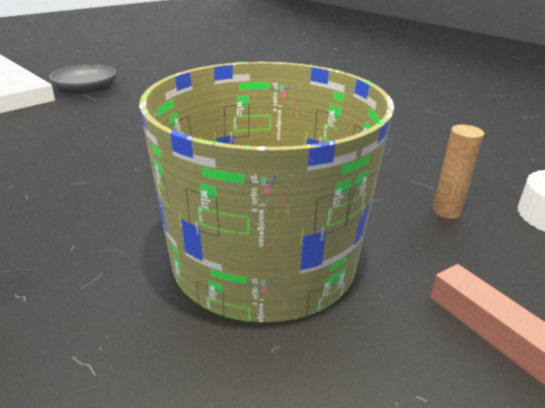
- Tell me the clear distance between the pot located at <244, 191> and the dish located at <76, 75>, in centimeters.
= 30
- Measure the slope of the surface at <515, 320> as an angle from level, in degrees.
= 0
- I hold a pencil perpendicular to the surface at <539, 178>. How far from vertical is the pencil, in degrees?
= 0
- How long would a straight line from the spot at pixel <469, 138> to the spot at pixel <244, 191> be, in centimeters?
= 18
